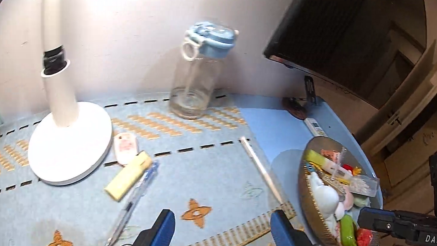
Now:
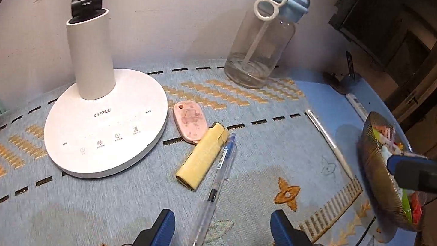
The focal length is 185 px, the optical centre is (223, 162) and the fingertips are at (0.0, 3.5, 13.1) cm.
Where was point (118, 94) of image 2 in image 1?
[78, 125]
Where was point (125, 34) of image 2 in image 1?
[88, 74]
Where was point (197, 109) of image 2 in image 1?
[132, 140]
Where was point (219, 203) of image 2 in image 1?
[134, 212]
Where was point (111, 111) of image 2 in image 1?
[71, 137]
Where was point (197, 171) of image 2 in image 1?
[120, 188]
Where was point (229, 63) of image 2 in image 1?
[171, 97]
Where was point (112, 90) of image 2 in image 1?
[75, 122]
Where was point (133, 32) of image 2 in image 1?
[94, 72]
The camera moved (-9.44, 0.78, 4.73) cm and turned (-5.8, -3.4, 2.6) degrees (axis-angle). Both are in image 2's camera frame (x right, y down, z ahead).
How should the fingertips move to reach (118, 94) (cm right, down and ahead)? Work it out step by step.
Match in image 1: (78, 125)
Lens distortion: too large to triangulate
Estimated depth ≈ 18.2 cm
Right of the camera ≈ -12.4 cm
Down from the camera ≈ -8.1 cm
From the fingertips = (right, down, depth) − fingertips = (-12.4, -8.1, 18.2) − (0.0, 3.5, 13.1) = (-12.4, -11.6, 5.1) cm
Between the fingers? no
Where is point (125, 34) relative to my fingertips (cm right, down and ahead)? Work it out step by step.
Match in image 1: (88, 74)
Lens distortion: too large to triangulate
Estimated depth ≈ 18.0 cm
Right of the camera ≈ -13.4 cm
Down from the camera ≈ -17.5 cm
From the fingertips = (right, down, depth) − fingertips = (-13.4, -17.5, 18.0) − (0.0, 3.5, 13.1) = (-13.4, -21.0, 4.9) cm
Between the fingers? no
